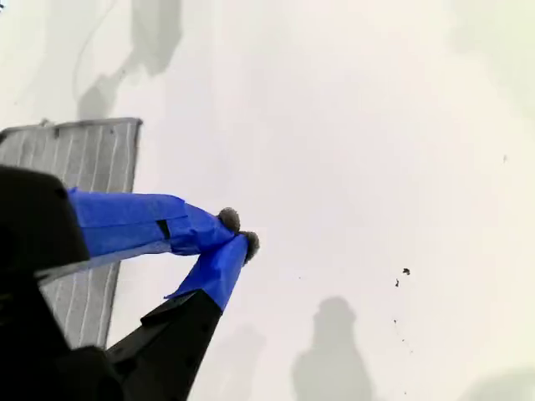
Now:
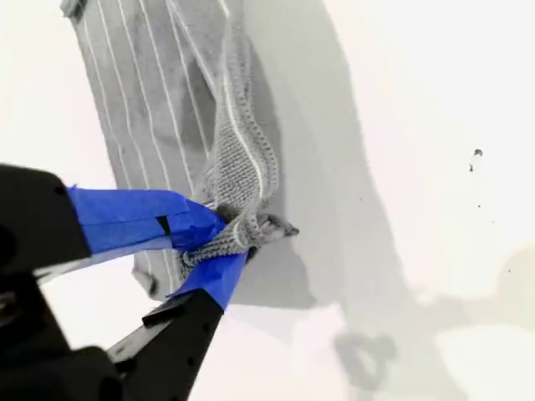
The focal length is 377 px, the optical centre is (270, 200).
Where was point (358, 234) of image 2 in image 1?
[289, 321]
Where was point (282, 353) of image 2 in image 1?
out of view
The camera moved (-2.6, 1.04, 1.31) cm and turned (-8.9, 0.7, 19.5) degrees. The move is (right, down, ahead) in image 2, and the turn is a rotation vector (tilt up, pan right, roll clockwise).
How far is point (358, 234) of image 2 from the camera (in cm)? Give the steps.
Match in image 1: (289, 321)
Lens distortion: small
With the camera's turn undone = (289, 321) rotated by (8.9, -0.7, -19.5) degrees = (312, 248)
Disparity in x = 312 − 358 = -46 px
Pixels from centre = 312 − 270 = 42 px
Depth = (focal length × move right − pixels from centre × move ahead) / disparity = (377 × (-2.6) − 42 × 1.31) / (-46) = (-980.2 − 55.02) / (-46) = -1035.22 / (-46) = 22.5 cm
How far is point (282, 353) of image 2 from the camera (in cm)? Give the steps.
Match in image 1: out of view, so can't triangulate
Depth by eye ≈ 25.7 cm
